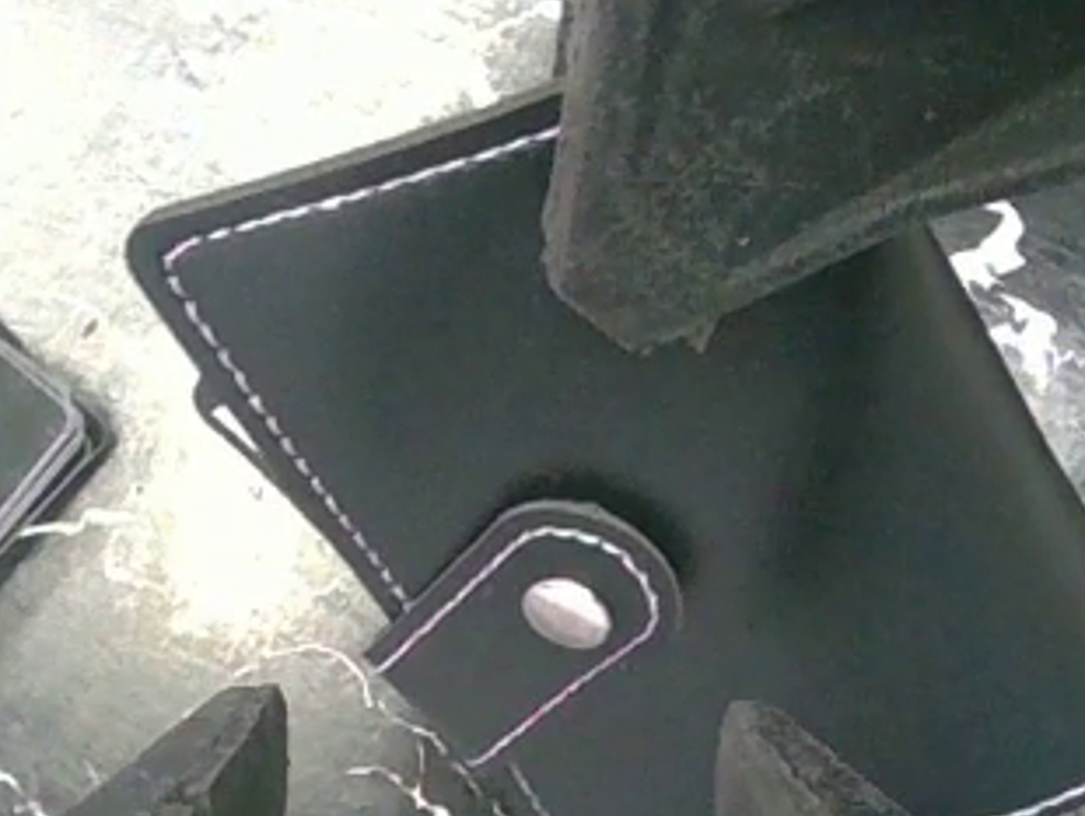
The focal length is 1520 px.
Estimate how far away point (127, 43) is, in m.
0.229
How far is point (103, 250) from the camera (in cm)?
22.9
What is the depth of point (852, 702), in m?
0.159
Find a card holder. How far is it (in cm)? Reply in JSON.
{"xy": [754, 520], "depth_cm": 14.7}
